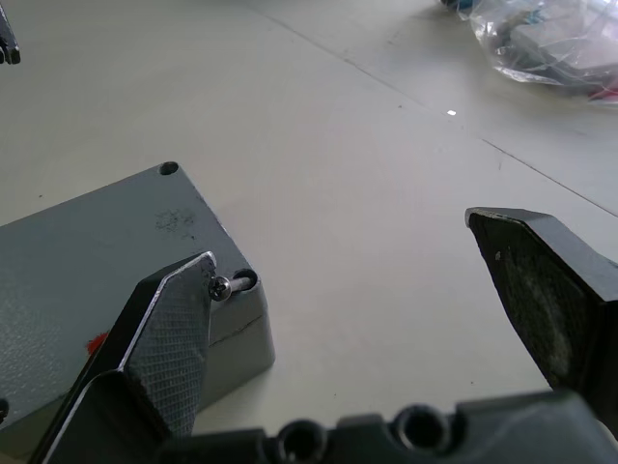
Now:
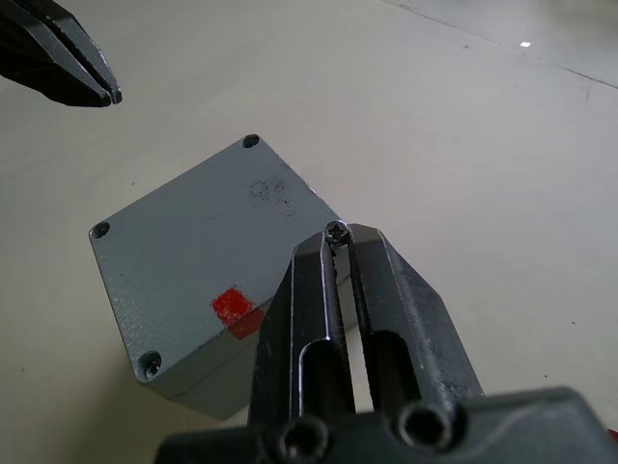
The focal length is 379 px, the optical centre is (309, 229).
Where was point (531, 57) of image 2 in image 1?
[456, 125]
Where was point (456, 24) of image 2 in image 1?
[393, 84]
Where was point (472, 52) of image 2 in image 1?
[405, 112]
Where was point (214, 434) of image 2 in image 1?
on the gripper
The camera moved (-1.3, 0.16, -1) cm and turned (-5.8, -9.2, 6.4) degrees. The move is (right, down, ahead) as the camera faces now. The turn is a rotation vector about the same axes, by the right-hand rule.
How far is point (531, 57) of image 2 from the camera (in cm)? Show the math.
In image 1: (456, 125)
Lens distortion: small
With the camera's turn undone = (456, 125) rotated by (5.8, 9.2, -6.4) degrees = (522, 51)
Shift in x = 522 - 531 = -9 px, too small to triangulate
Depth ≈ 24.2 cm
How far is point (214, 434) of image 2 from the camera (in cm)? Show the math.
In image 1: it moves with the camera, so can't triangulate
Depth ≈ 5.4 cm
